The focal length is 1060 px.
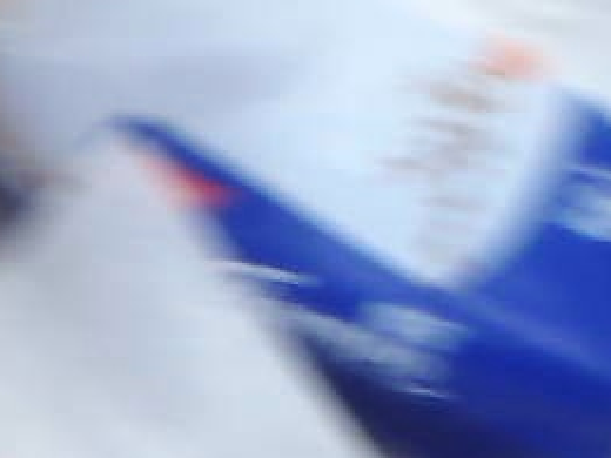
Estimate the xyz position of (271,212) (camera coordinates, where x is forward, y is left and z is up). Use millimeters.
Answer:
(200, 6, 3)

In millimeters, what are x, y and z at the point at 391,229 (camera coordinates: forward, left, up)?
(194, -16, 0)

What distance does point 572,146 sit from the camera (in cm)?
19.4

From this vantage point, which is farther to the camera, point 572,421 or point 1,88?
point 1,88

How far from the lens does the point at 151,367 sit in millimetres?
207

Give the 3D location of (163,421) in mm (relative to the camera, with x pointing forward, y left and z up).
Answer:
(205, 26, -36)

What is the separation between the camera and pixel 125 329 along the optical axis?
210 mm

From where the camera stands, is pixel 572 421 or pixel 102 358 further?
pixel 102 358

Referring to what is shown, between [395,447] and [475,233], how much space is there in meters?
0.052

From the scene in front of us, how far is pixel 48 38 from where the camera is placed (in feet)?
0.714

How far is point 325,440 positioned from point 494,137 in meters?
0.064

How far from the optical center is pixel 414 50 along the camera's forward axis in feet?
0.672

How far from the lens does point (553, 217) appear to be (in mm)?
189

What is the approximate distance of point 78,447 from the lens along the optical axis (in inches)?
8.23

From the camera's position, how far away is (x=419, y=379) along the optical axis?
0.193m

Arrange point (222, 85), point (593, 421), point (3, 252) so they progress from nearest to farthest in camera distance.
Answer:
point (593, 421), point (222, 85), point (3, 252)

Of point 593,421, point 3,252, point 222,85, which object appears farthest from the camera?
point 3,252

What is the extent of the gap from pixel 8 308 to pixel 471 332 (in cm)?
9.9

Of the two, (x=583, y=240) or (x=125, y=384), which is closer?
(x=583, y=240)

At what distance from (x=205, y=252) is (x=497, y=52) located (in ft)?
0.222

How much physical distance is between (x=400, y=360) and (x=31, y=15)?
0.335 feet

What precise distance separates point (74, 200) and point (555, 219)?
9.4cm

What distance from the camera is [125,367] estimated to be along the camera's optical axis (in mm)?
210
